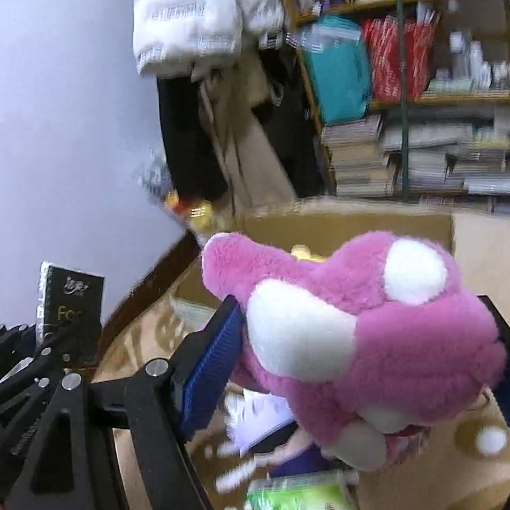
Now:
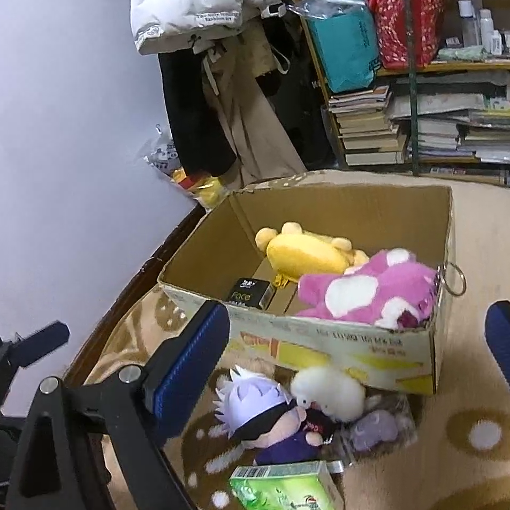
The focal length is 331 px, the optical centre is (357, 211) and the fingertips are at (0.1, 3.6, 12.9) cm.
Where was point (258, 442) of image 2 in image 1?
[273, 456]
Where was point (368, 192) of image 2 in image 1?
[371, 219]
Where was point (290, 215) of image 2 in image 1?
[298, 238]
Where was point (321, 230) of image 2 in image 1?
[328, 253]
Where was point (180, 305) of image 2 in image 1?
[186, 323]
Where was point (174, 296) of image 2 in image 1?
[182, 312]
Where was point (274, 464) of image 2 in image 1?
[291, 475]
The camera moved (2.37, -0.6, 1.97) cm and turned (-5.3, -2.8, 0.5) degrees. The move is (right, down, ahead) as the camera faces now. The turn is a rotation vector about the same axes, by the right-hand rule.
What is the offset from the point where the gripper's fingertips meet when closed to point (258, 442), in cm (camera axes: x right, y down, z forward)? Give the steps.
In image 1: (273, 456)
Lens distortion: too large to triangulate
Depth by eye ~ 21.4 cm
Right of the camera ~ -8.1 cm
Down from the camera ~ 19.0 cm
Offset = (right, down, depth) - fingertips = (-8.1, 19.0, 21.4) - (0.1, 3.6, 12.9) = (-8.2, 15.4, 8.5) cm
If I closed now, would that point be between the fingertips? no
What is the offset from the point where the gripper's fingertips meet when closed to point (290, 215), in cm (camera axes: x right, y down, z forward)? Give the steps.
In image 1: (298, 238)
Lens distortion: small
Corrected for the turn = (298, 238) rotated by (5.3, 2.8, -0.5) degrees = (315, 208)
Parallax in x = 315 - 290 = 25 px
Pixels from centre = 315 - 357 = -42 px
Depth = (focal length * move right - pixels from centre * move ahead) / parallax = (331 * 2.37 - (-42) * 1.97) / 25 = (784.47 - (-82.74)) / 25 = 867.21 / 25 = 34.7 cm
Right of the camera = (x - centre x) * depth / focal length = (290 - 357) * 34.7 / 331 = -7.0 cm
Down from the camera = (y - centre y) * depth / focal length = (215 - 211) * 34.7 / 331 = 0.4 cm
Offset = (right, down, depth) - fingertips = (-7.0, 0.4, 34.7) - (0.1, 3.6, 12.9) = (-7.1, -3.2, 21.8) cm
If I closed now, would that point be between the fingertips? no
